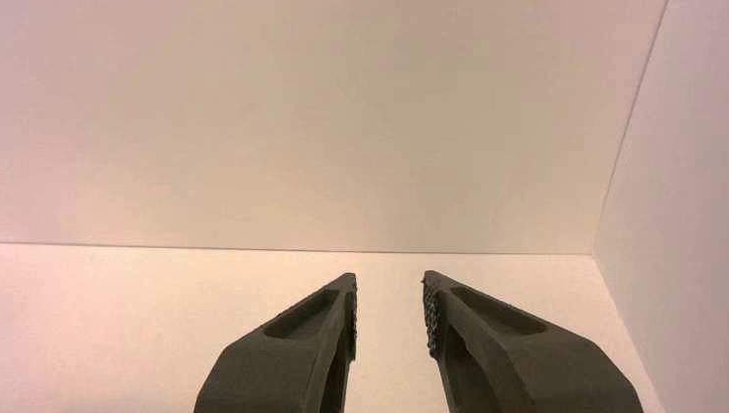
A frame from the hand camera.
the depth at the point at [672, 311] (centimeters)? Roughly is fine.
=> 46 cm.
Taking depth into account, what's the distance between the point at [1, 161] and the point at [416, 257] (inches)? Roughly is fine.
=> 26 in.
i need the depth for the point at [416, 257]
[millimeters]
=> 655 mm.
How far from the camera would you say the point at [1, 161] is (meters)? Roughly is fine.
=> 0.66 m.
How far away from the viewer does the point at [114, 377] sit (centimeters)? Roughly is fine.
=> 50 cm.
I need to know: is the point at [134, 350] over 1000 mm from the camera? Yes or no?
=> No.
